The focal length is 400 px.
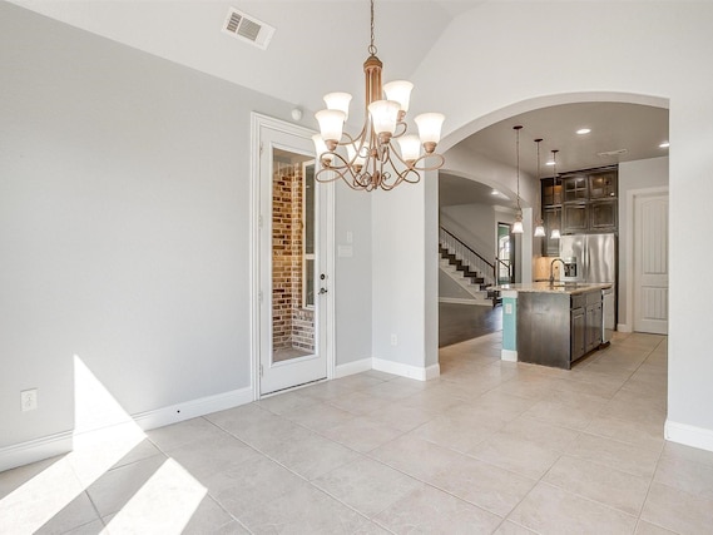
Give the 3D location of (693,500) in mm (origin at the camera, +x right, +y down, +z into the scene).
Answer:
(1746, 1207, 2097)

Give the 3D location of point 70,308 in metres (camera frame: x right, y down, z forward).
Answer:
(-1.85, 0.27, 2.57)

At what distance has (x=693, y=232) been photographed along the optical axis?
2735 millimetres

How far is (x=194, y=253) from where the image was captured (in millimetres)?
3133

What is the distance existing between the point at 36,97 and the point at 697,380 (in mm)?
4656

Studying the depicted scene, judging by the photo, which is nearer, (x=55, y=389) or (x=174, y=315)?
(x=55, y=389)

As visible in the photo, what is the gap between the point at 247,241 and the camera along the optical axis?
3442mm

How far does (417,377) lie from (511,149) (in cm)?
410

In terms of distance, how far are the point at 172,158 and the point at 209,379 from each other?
176cm

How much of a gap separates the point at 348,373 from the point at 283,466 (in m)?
2.00

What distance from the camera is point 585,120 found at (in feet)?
17.1

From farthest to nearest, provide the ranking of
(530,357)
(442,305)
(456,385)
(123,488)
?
(442,305) → (530,357) → (456,385) → (123,488)

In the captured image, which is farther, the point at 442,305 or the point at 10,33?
the point at 442,305

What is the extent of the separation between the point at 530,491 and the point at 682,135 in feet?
8.35

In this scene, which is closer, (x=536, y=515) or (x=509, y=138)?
(x=536, y=515)

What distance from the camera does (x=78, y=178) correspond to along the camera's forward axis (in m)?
2.60

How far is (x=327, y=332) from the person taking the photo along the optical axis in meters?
4.16

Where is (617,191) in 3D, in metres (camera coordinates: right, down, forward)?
(4.79, -1.41, 7.42)

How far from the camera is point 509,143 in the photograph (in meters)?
6.01

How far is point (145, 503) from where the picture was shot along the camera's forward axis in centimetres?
202

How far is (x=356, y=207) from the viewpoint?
443 centimetres

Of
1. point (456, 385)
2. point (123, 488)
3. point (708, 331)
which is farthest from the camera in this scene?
point (456, 385)

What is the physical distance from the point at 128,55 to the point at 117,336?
1.97 m
